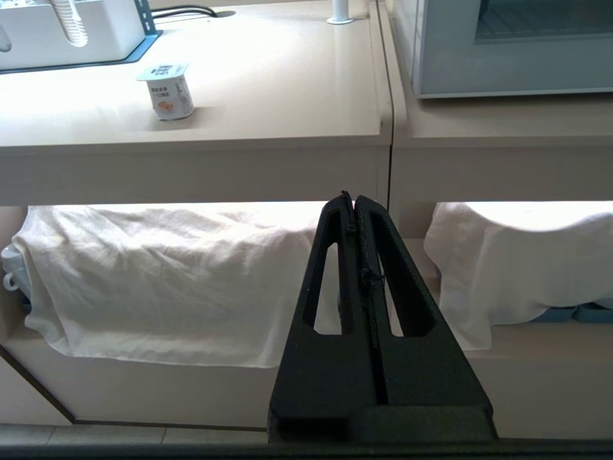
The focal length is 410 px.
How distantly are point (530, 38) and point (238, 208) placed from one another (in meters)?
0.599

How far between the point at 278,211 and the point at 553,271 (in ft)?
1.756

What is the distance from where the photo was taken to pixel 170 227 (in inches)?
34.79

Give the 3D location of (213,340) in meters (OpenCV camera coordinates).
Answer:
(-0.194, 0.230, 0.873)

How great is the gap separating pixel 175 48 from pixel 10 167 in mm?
386

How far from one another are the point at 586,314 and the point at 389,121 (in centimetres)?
65.7

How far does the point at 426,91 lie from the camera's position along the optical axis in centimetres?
52.4

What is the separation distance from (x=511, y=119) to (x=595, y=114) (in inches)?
4.05

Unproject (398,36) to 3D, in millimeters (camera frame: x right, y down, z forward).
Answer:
(160, -335, 712)

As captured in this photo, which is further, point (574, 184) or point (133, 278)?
point (133, 278)

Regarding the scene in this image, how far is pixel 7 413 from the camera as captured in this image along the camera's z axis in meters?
1.134

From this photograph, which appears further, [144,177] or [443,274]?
[443,274]

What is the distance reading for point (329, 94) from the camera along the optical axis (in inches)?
23.14

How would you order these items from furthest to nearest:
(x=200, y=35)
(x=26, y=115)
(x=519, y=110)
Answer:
(x=200, y=35) → (x=26, y=115) → (x=519, y=110)

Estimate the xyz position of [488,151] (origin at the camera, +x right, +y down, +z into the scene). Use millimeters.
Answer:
(219, -95, 490)

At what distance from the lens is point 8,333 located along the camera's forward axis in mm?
937

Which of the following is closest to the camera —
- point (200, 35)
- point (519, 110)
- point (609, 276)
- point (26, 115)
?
point (519, 110)

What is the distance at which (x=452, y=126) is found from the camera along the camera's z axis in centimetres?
49.7

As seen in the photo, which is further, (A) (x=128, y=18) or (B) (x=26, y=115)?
(A) (x=128, y=18)

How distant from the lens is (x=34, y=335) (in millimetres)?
938

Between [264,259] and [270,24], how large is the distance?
1.639 ft

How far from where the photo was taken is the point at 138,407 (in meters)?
1.074

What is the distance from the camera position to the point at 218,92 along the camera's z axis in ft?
2.051
